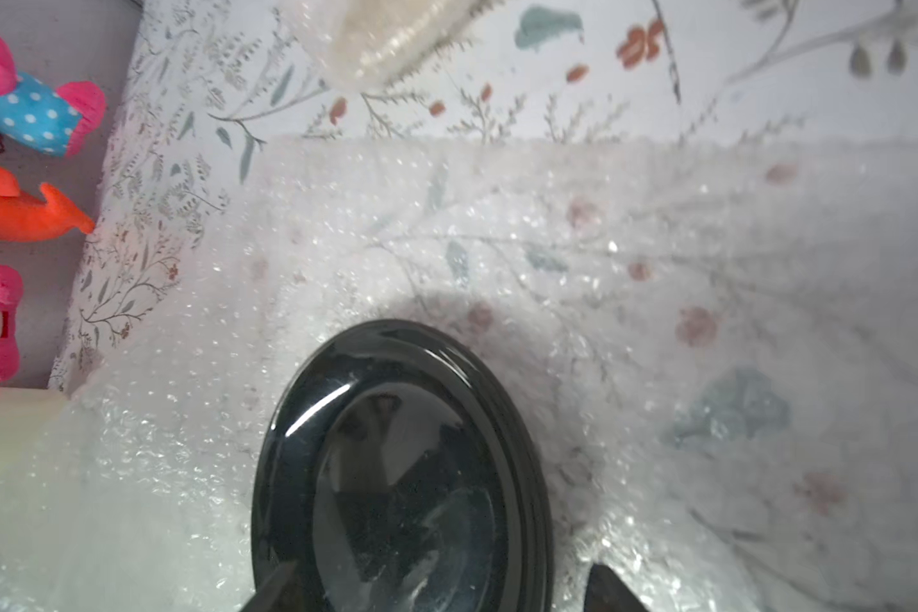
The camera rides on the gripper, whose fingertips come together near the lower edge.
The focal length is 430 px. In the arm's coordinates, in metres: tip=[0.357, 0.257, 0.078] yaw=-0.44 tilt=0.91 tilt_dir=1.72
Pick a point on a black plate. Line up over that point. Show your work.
Black plate: pixel (399, 496)
Where the gripper would land: (543, 554)
Error right in the image: about -0.061 m
Error up in the image: about 0.013 m
Image right, in the arm's axes = (cos(yaw), sin(yaw)) = (cos(-0.44), sin(-0.44)) = (0.905, -0.426)
Image up, in the arm's axes = (-sin(yaw), cos(yaw)) = (0.426, 0.905)
Move = error right * image right + error up * image up = -0.061 * (0.905, -0.426) + 0.013 * (0.426, 0.905) = (-0.050, 0.038) m
Goal = tip + move = (0.357, 0.257) + (-0.050, 0.038) = (0.307, 0.295) m
Distance to move = sqrt((-0.050)^2 + 0.038^2) = 0.063 m
Lined up already (within 0.02 m)? 0.063 >= 0.02, so no
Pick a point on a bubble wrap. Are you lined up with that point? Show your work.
Bubble wrap: pixel (767, 334)
Where the gripper would land: (543, 554)
Error right in the image: about 0.067 m
Error up in the image: about 0.060 m
Image right, in the arm's axes = (cos(yaw), sin(yaw)) = (cos(-0.44), sin(-0.44)) = (0.905, -0.426)
Image up, in the arm's axes = (-sin(yaw), cos(yaw)) = (0.426, 0.905)
Move = error right * image right + error up * image up = 0.067 * (0.905, -0.426) + 0.060 * (0.426, 0.905) = (0.086, 0.026) m
Goal = tip + move = (0.357, 0.257) + (0.086, 0.026) = (0.443, 0.283) m
Distance to move = sqrt(0.086^2 + 0.026^2) = 0.090 m
Lined up (within 0.02 m)? 0.090 >= 0.02, so no
